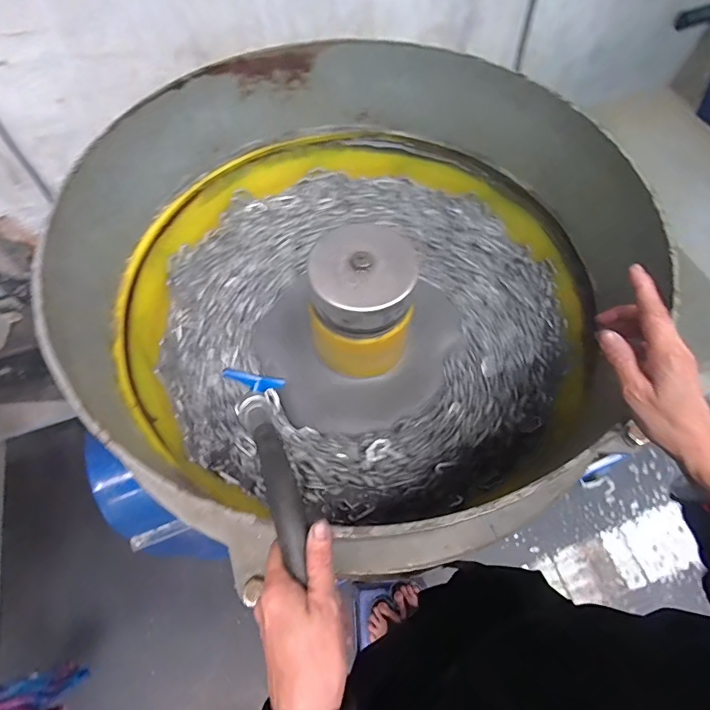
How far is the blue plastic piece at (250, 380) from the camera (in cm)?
53.5
